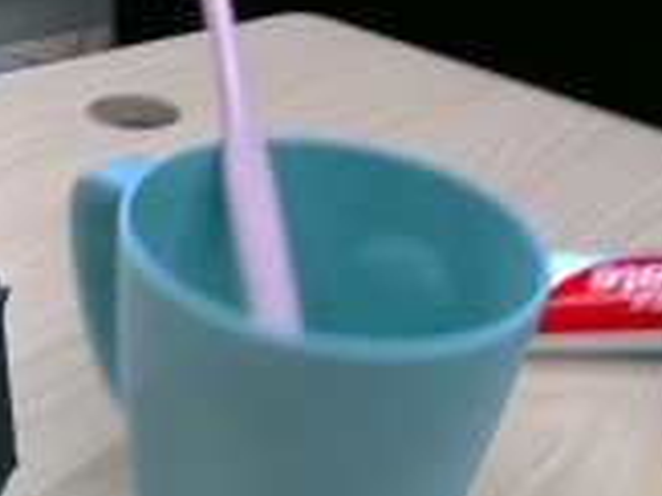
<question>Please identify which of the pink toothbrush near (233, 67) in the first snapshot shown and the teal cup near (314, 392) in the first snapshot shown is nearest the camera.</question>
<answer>teal cup</answer>
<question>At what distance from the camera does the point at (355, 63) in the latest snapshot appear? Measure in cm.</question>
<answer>59.0</answer>
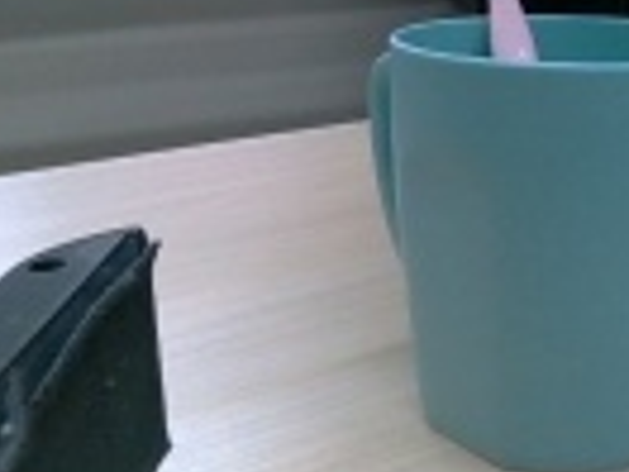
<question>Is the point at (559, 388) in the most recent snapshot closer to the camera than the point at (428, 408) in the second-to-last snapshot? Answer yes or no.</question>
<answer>No.</answer>
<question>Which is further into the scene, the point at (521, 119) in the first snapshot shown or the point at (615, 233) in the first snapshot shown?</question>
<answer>point at (521, 119) in the first snapshot shown</answer>
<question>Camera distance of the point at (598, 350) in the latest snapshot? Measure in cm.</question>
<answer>23.1</answer>
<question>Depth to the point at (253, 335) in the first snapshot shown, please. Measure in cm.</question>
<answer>14.2</answer>
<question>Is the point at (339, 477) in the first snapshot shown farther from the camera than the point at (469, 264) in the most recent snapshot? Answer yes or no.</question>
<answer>No.</answer>
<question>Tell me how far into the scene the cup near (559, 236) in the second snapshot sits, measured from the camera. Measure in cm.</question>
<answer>22.1</answer>
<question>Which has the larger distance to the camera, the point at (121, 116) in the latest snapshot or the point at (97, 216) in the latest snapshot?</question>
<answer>point at (121, 116) in the latest snapshot</answer>
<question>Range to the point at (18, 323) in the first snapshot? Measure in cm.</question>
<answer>29.5</answer>
